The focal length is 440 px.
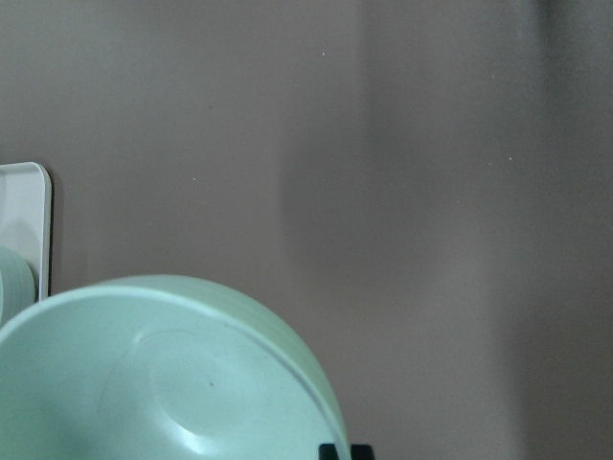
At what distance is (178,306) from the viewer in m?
0.182

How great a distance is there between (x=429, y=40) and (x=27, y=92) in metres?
0.553

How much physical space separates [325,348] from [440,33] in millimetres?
262

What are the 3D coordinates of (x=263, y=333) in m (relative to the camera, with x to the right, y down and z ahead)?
(-0.017, 0.040, 0.167)

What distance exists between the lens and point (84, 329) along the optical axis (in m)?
0.183

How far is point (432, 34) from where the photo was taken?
0.329 m

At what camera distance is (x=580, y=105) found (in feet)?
0.919

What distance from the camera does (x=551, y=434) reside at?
286 millimetres

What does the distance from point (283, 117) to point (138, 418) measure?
276 mm

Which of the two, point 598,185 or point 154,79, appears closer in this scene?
point 598,185

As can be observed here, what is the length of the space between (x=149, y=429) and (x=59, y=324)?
0.063 meters

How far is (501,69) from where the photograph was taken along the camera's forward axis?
304 mm

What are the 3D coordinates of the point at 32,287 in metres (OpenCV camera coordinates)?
(-0.293, 0.062, 0.469)

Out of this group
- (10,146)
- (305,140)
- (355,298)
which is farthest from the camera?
(10,146)

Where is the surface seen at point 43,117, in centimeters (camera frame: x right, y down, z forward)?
(-35.1, -14.8, 58.7)

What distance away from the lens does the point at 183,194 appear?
0.459m

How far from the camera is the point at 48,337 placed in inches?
7.03

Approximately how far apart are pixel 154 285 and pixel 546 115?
26.3 centimetres

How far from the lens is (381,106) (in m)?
0.349

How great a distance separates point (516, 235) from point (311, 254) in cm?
16.0

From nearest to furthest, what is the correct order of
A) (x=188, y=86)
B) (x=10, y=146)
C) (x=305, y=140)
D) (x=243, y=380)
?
(x=243, y=380) → (x=305, y=140) → (x=188, y=86) → (x=10, y=146)

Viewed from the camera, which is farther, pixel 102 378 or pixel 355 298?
pixel 355 298

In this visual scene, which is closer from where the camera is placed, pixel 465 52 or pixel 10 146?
pixel 465 52
